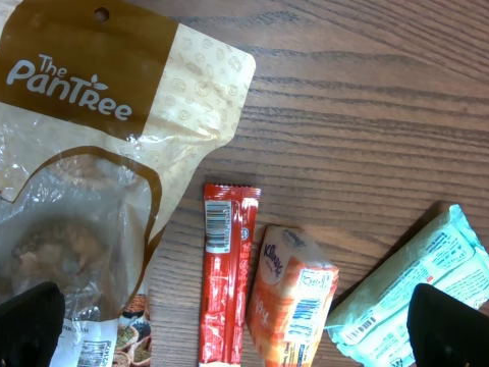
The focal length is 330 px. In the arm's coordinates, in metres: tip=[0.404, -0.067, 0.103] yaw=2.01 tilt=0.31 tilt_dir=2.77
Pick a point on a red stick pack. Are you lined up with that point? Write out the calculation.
Red stick pack: pixel (229, 200)
Where the gripper would land: (188, 197)
Error right in the image ≈ 0.024 m
Error up in the image ≈ 0.000 m
Image right, in the arm's axes = (cos(yaw), sin(yaw)) = (cos(2.01), sin(2.01)) = (-0.425, 0.905)
Image up, in the arm's axes = (-sin(yaw), cos(yaw)) = (-0.905, -0.425)
Move = error right × image right + error up × image up = 0.024 × (-0.425, 0.905) + 0.000 × (-0.905, -0.425) = (-0.010, 0.022) m
Goal = tip + move = (0.404, -0.067) + (-0.010, 0.022) = (0.394, -0.045) m
Length of the move = √((-0.010)² + 0.022²) = 0.024 m
Lined up (within 0.02 m)? 0.024 ≥ 0.02, so no
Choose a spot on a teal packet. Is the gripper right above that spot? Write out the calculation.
Teal packet: pixel (442, 260)
Where the gripper would land: (188, 197)
Error right in the image ≈ 0.170 m
Error up in the image ≈ -0.047 m
Image right, in the arm's axes = (cos(yaw), sin(yaw)) = (cos(2.01), sin(2.01)) = (-0.425, 0.905)
Image up, in the arm's axes = (-sin(yaw), cos(yaw)) = (-0.905, -0.425)
Move = error right × image right + error up × image up = 0.170 × (-0.425, 0.905) + (-0.047) × (-0.905, -0.425) = (-0.030, 0.174) m
Goal = tip + move = (0.404, -0.067) + (-0.030, 0.174) = (0.374, 0.107) m
Length of the move = √((-0.030)² + 0.174²) = 0.177 m
Lined up (within 0.02 m)? 0.177 ≥ 0.02, so no
